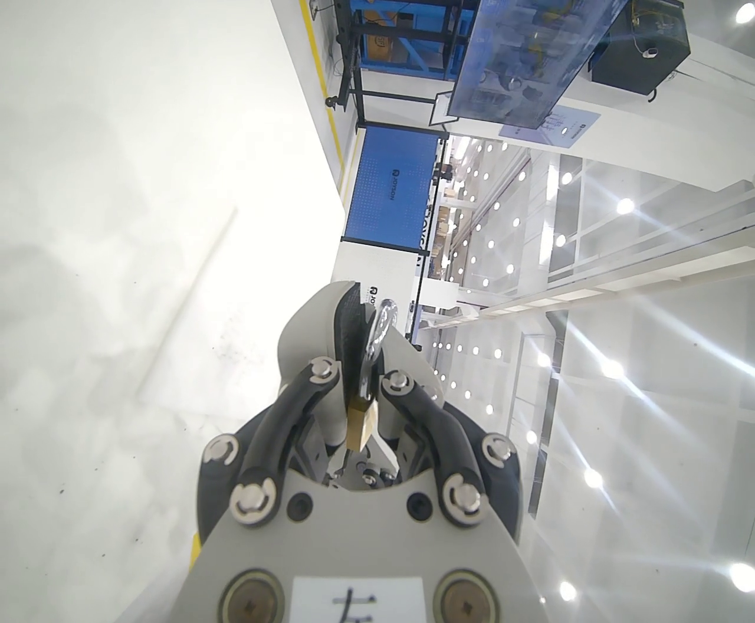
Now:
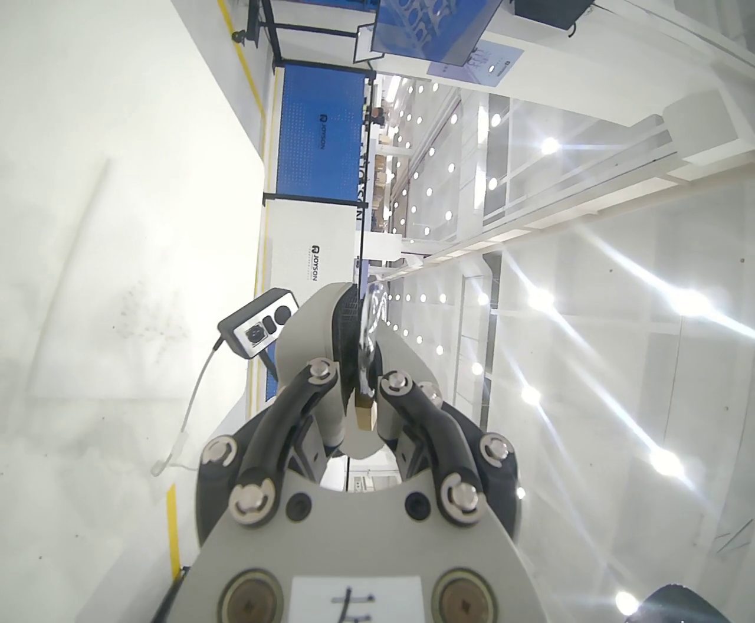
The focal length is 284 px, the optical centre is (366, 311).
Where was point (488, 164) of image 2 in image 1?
[557, 221]
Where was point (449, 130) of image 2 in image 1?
[516, 186]
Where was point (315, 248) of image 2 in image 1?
[373, 289]
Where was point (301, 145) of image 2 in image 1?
[372, 195]
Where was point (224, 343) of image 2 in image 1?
hidden
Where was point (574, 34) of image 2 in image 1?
[655, 99]
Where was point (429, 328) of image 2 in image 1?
[480, 384]
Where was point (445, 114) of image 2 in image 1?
[513, 171]
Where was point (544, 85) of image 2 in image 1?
[621, 147]
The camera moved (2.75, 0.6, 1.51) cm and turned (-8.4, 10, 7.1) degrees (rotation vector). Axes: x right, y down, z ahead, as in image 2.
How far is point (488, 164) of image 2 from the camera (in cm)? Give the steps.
Same point in image 1: (557, 221)
Lens distortion: small
Without the rotation = (557, 221) rotated by (8.4, -10, -7.1) degrees = (487, 164)
Shift in x = 487 - 488 = -1 px, too small to triangulate
Depth by eye ≈ 447.9 cm
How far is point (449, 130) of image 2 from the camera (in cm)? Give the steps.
Same point in image 1: (516, 186)
Lens distortion: small
Without the rotation = (516, 186) rotated by (8.4, -10, -7.1) degrees = (448, 128)
Shift in y = 128 - 130 = -2 px, too small to triangulate
Depth by eye ≈ 507.9 cm
